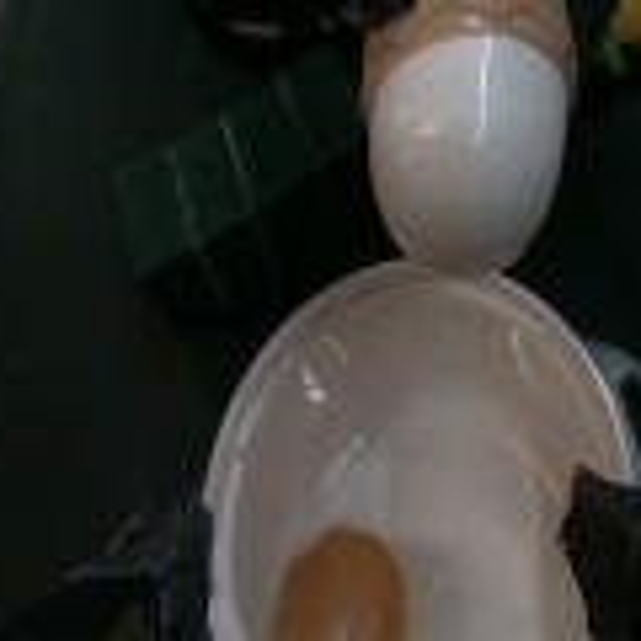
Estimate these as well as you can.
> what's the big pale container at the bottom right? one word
bowl
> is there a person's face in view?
no, no face visible
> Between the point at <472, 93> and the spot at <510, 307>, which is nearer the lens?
The closer one is the point at <472, 93>.
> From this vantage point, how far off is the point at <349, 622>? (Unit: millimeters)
That's 223 millimetres.
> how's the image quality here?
It's dim and blurry, with little detail in the dark background.
